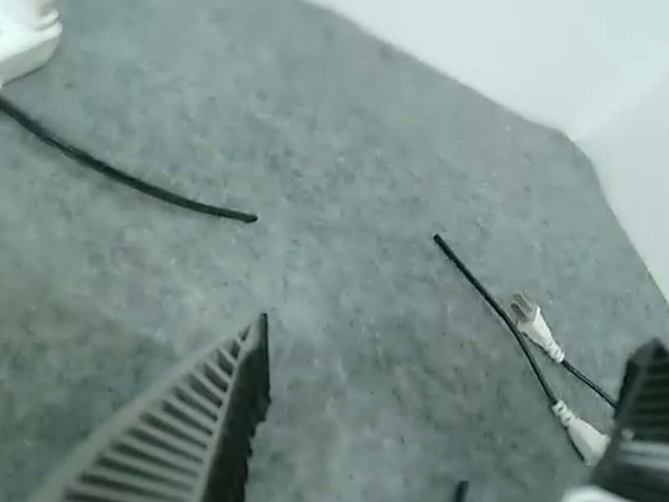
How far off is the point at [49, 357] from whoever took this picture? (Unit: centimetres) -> Around 19.6 cm.
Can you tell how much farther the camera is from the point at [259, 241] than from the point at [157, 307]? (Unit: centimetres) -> Around 5.7 cm.
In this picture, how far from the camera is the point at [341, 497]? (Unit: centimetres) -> Around 23.9 cm.
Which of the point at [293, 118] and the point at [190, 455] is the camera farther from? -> The point at [293, 118].
